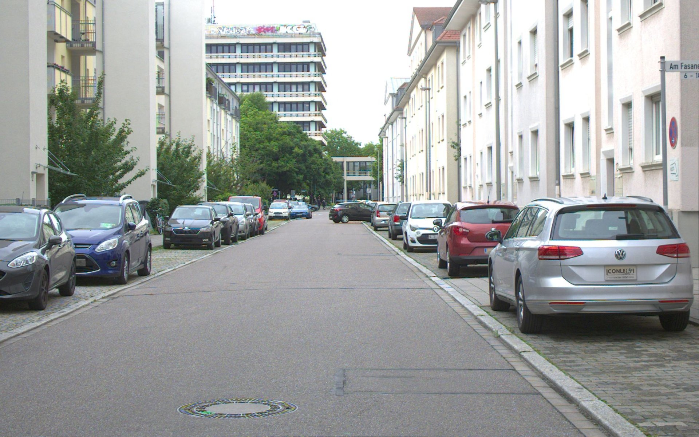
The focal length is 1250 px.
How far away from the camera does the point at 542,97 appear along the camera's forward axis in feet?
125

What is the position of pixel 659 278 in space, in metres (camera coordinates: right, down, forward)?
(3.15, 0.64, 12.55)

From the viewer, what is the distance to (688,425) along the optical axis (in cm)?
808

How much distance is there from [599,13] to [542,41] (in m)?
6.38

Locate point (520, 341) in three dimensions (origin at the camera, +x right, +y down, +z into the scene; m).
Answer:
(1.76, 1.29, 12.73)

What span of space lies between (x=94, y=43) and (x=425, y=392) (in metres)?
53.6

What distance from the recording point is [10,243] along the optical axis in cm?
1760

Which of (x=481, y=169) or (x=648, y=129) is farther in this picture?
(x=481, y=169)

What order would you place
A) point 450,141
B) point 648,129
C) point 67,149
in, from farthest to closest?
point 450,141 > point 67,149 > point 648,129

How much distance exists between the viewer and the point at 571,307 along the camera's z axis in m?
12.5

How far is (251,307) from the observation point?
16.8 m

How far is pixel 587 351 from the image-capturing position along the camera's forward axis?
12.1 metres

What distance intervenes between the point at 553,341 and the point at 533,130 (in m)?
28.0

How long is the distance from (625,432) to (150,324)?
27.2 ft

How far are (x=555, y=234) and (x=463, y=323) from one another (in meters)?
2.40

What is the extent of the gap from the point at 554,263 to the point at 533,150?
29045mm

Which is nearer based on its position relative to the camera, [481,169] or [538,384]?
[538,384]

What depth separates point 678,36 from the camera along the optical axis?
78.0 ft

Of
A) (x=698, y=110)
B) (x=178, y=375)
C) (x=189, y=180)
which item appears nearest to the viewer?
(x=178, y=375)

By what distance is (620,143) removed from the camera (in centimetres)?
2963

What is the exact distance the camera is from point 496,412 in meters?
8.86

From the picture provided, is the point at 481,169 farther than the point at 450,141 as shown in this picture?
No

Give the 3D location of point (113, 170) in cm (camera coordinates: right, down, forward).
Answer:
(-899, -166, 4804)
